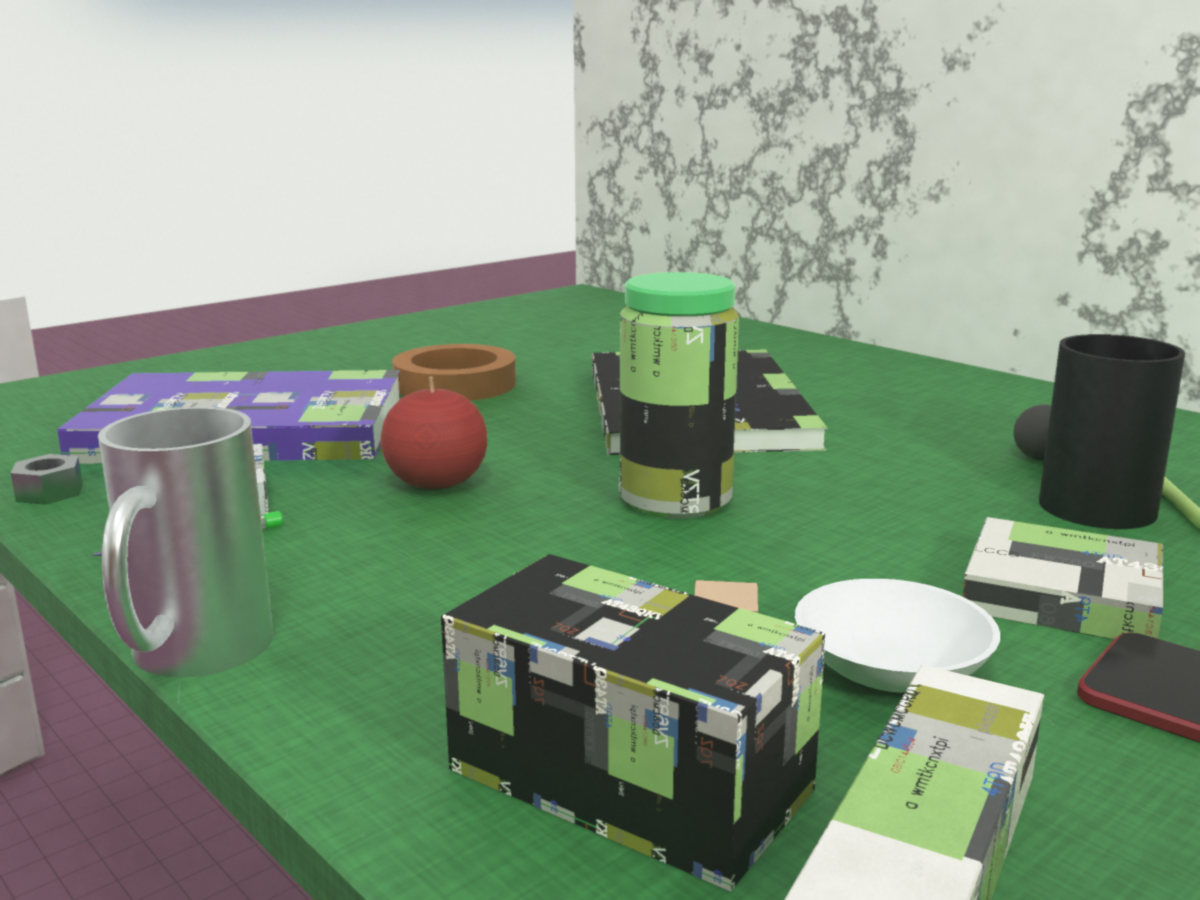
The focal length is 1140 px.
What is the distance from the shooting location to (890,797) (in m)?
0.384

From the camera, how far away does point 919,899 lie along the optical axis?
0.338 metres

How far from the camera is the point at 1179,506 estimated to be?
2.373 ft

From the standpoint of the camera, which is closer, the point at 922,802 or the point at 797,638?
the point at 922,802

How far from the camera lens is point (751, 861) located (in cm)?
40.9

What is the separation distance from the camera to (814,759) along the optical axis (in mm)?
445

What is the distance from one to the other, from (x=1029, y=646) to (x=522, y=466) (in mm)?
375

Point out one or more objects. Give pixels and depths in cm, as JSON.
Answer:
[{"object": "nut", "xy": [46, 479], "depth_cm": 74.2}]

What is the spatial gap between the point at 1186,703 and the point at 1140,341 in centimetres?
30.0

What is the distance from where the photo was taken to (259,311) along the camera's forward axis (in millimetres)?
4959

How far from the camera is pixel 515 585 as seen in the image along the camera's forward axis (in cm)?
46.8

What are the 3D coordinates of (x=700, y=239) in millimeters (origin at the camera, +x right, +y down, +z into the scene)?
(114, -238, 1294)

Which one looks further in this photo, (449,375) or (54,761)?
(54,761)

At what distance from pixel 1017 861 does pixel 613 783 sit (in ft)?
0.487

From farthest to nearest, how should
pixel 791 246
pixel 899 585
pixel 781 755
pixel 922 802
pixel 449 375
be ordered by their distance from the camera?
pixel 791 246 > pixel 449 375 > pixel 899 585 > pixel 781 755 > pixel 922 802

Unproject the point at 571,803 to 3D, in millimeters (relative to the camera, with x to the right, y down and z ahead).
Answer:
(-11, 133, 431)

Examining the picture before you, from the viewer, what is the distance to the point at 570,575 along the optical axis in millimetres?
477

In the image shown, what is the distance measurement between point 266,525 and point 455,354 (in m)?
0.375
